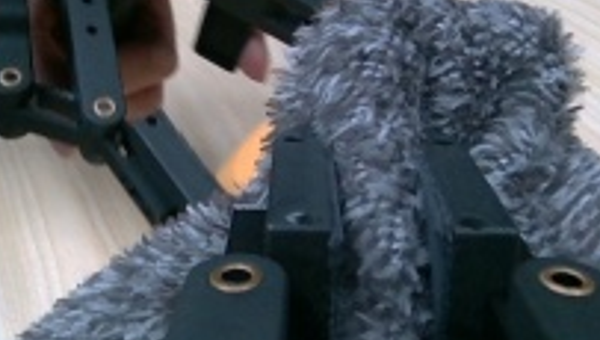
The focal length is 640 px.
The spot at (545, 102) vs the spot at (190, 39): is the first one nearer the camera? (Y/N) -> Y.
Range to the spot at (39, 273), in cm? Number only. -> 26.5
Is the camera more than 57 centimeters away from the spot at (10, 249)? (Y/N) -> N.
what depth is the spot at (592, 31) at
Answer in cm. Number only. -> 34.0
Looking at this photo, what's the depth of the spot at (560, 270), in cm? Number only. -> 7.0
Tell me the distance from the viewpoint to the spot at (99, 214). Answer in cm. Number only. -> 28.6
